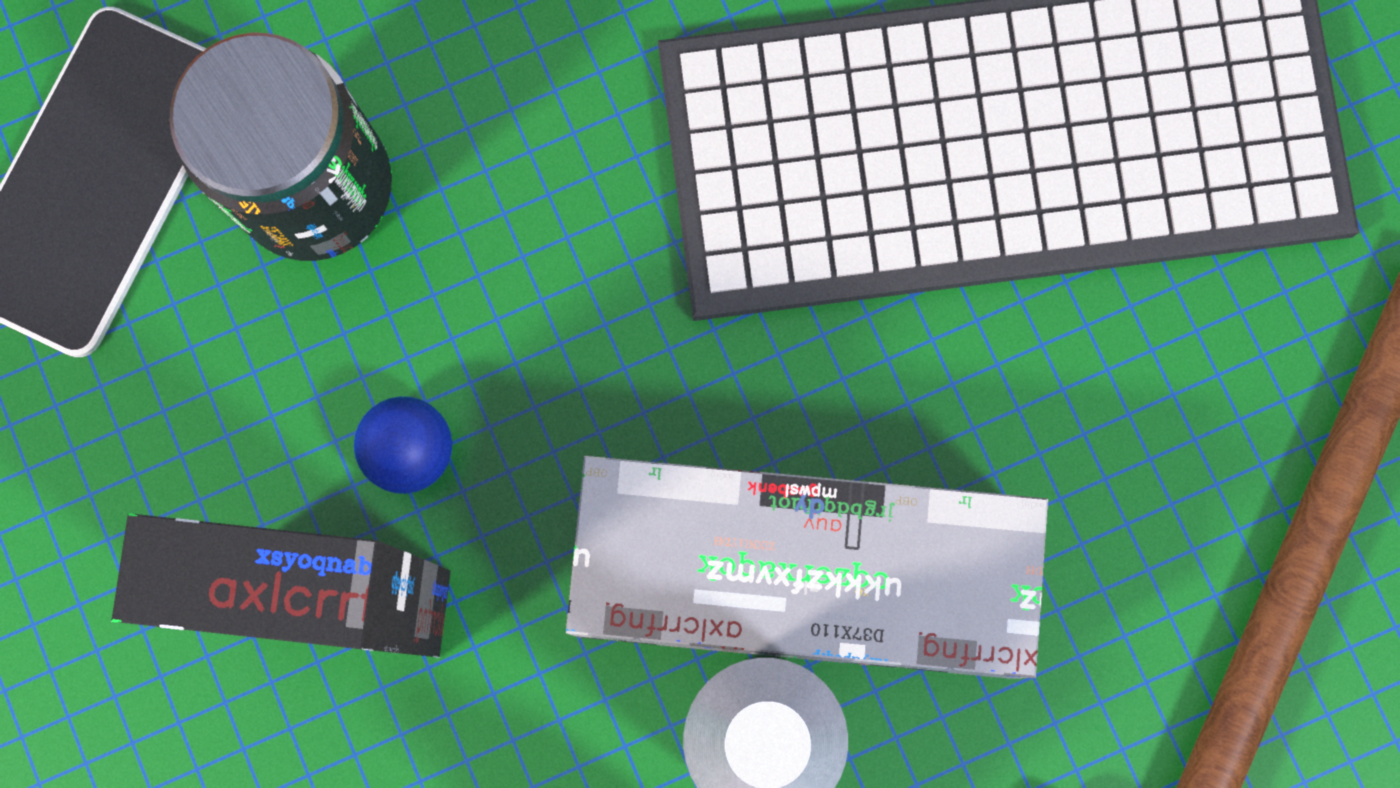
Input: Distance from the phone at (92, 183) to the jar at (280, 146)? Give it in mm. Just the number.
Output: 155
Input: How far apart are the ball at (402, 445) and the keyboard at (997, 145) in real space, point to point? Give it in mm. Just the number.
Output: 297
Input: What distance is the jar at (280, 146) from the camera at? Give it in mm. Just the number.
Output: 779
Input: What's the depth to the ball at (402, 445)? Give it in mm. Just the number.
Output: 833
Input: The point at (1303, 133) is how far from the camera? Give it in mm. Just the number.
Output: 874
